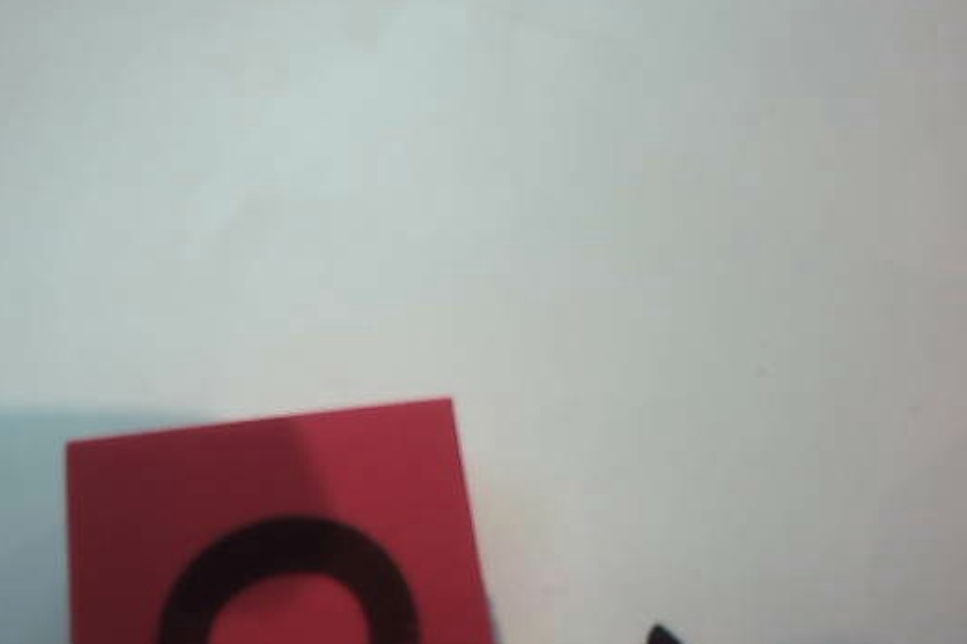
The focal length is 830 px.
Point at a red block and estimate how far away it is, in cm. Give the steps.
Location: (277, 593)
Endpoints: (72, 595), (479, 580)
Apparent size = √((479 - 72)² + (595 - 580)²) = 407 px
Real size ≈ 4.9 cm
Distance from the camera = focal length × real size / apparent size = 830 × 4.9 / 407 = 10.0 cm
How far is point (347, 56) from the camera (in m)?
0.182
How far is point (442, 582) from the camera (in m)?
0.105
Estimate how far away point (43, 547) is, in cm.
14.7
